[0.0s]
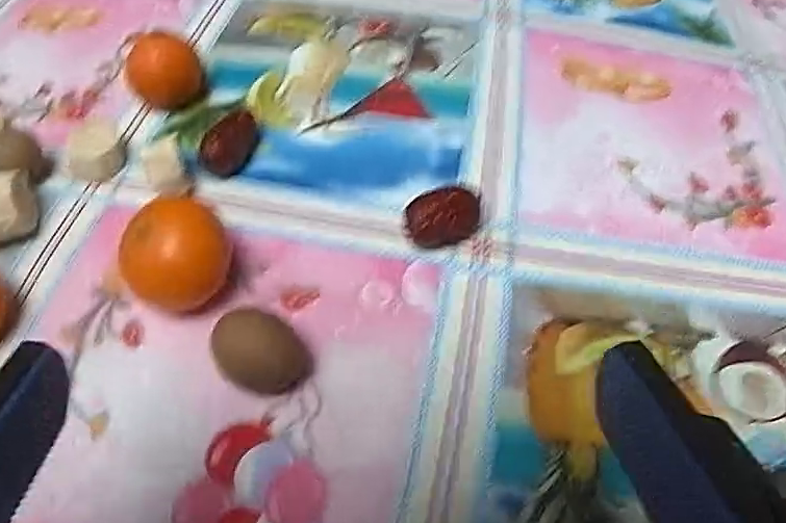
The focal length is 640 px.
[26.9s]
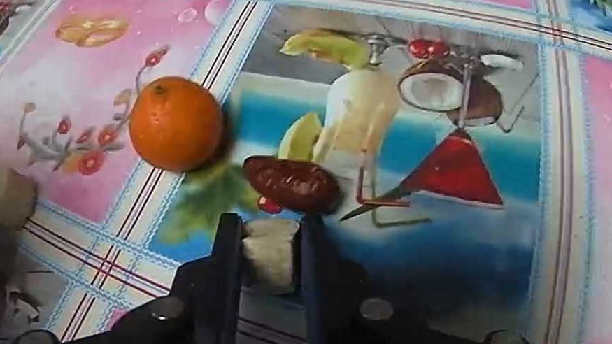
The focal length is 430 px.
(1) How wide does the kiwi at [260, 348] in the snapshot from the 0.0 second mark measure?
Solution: 2.9 cm.
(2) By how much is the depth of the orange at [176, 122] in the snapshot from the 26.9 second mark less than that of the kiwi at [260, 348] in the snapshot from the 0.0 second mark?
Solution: 2.9 cm.
